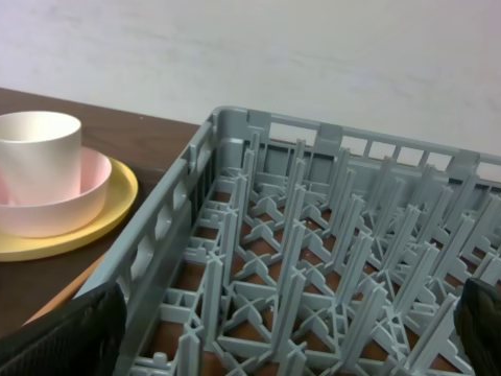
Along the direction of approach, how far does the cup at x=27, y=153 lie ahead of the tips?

The cup at x=27, y=153: 19.9 centimetres.

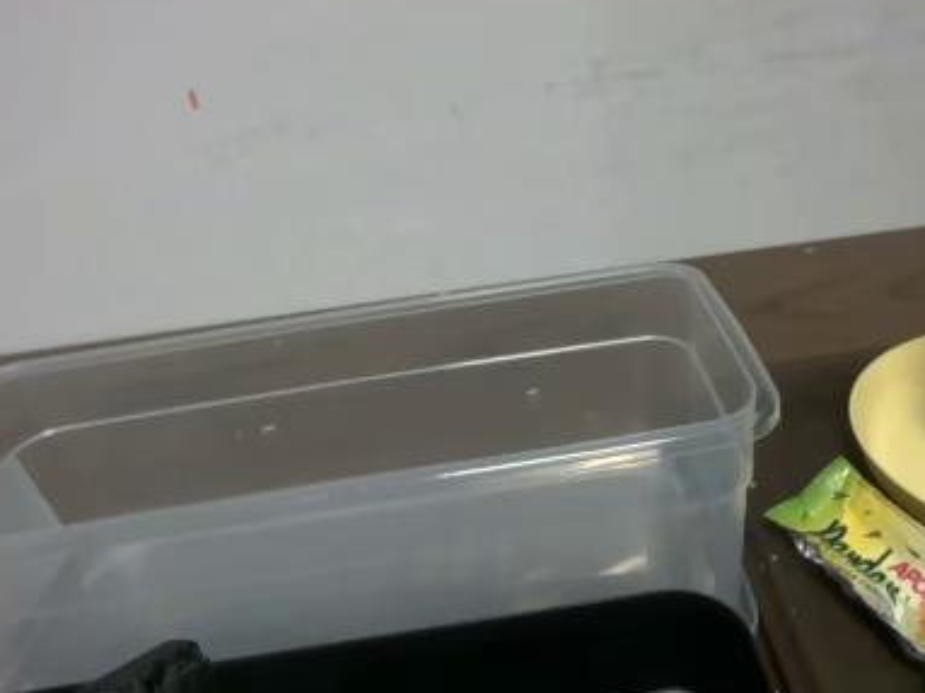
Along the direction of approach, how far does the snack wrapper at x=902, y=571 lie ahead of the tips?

The snack wrapper at x=902, y=571: 17.2 centimetres.

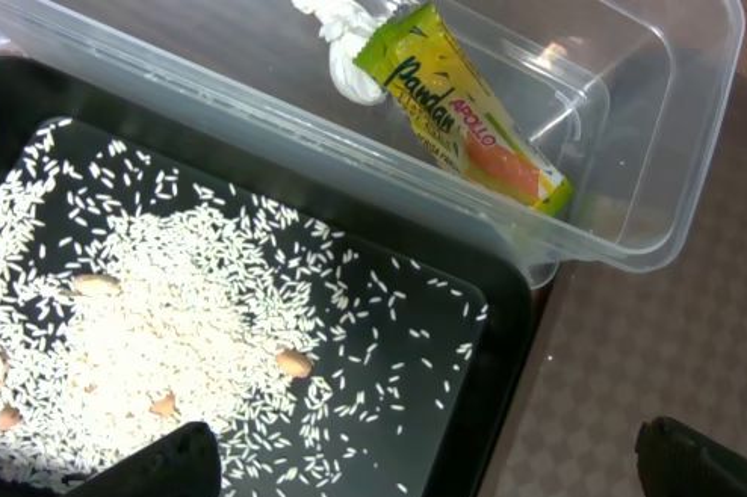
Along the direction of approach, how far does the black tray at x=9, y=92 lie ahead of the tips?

The black tray at x=9, y=92: 15.9 centimetres.

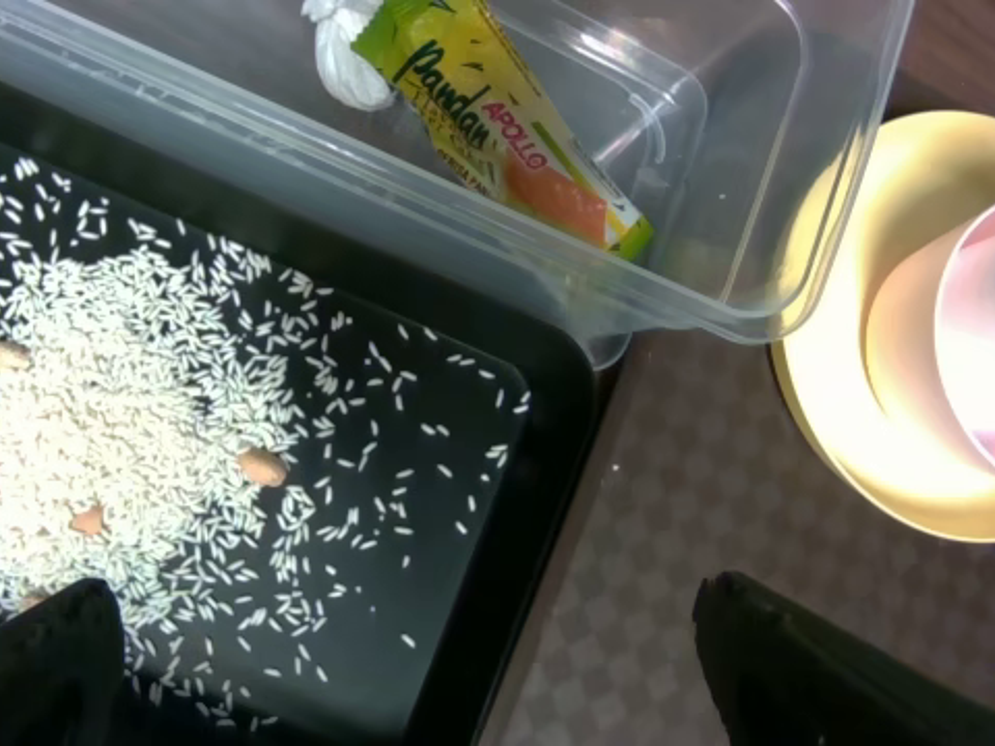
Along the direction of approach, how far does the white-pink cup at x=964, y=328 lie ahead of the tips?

The white-pink cup at x=964, y=328: 18.6 centimetres.

